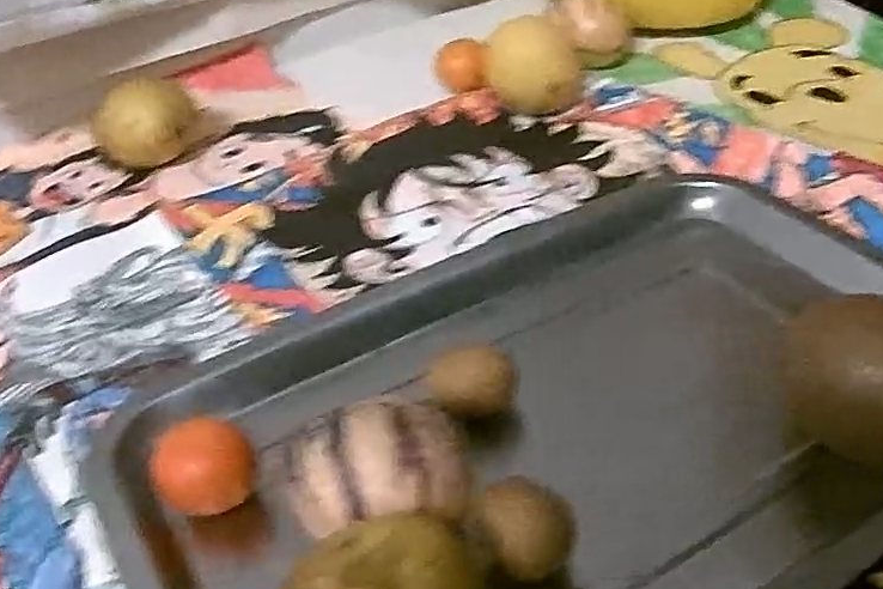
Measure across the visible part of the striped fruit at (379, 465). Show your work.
True size ≈ 5.3 cm
Edges: (280, 478), (467, 455)
Size in pixels = √((467 - 280)² + (478 - 455)²) = 188 px
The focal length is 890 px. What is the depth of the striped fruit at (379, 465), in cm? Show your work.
Distance = focal length × true size / size in pixels = 890 × 5.3 / 188 = 25.1 cm
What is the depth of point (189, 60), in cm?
55.8
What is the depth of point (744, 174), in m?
0.395
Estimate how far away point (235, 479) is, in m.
0.279
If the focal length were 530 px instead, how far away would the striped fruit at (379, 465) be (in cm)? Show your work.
Distance = focal length × true size / size in pixels = 530 × 5.3 / 188 = 14.9 cm
